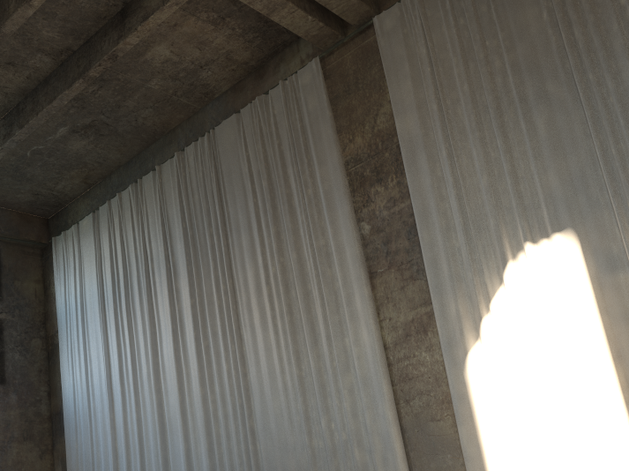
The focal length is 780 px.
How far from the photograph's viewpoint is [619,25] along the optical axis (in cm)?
912

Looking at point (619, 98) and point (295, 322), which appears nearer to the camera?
point (619, 98)

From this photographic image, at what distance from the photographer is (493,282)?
9515mm

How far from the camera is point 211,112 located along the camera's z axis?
1425 cm

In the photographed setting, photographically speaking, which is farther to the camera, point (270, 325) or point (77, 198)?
point (77, 198)

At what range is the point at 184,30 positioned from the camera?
12497 mm

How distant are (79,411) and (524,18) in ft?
34.9

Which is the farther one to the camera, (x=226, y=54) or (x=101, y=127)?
(x=101, y=127)

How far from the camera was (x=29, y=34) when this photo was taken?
12.1 m

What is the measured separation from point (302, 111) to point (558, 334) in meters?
5.66

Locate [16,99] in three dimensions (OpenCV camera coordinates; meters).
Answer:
(-4.93, -2.23, 13.44)

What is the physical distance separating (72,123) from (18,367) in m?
5.14

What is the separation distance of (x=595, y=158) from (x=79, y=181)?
10.7 m

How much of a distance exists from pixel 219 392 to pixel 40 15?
20.3ft

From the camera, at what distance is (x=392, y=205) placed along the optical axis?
36.3ft

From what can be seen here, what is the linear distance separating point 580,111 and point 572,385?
324 cm

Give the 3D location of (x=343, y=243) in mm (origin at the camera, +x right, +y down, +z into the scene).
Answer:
(426, 127, 11311)

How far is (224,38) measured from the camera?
12.8 m

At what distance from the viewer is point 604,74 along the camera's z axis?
9.13 metres

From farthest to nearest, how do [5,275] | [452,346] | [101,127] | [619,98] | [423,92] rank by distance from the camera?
[5,275] > [101,127] > [423,92] > [452,346] > [619,98]

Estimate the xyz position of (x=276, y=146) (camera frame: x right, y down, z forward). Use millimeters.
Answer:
(-597, -1399, 12636)

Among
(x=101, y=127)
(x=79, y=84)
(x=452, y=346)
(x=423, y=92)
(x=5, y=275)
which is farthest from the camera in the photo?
(x=5, y=275)

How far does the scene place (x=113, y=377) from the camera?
14419 millimetres
